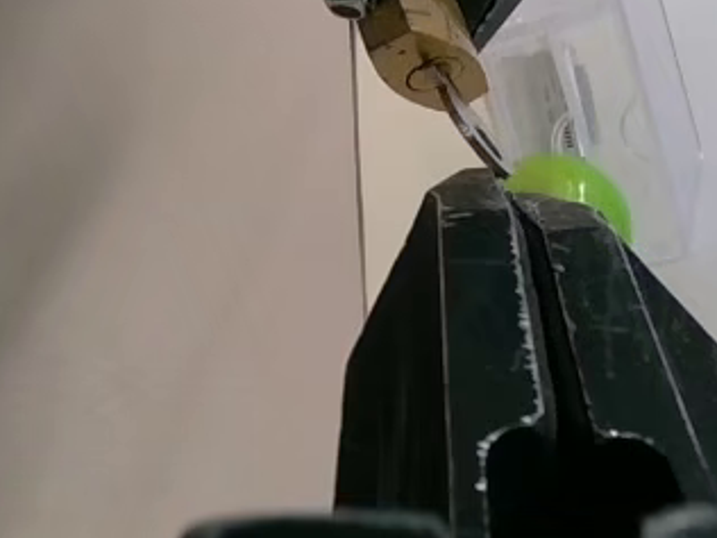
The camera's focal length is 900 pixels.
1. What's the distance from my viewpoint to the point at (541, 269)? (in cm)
Approx. 7.3cm
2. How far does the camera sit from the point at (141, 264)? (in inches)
Approx. 8.7in
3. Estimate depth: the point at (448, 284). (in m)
Approx. 0.070m
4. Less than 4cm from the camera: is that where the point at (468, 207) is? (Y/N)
N
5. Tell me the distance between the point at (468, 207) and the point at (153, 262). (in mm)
Approx. 158mm
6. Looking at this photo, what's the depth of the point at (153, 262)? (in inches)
Approx. 8.9in
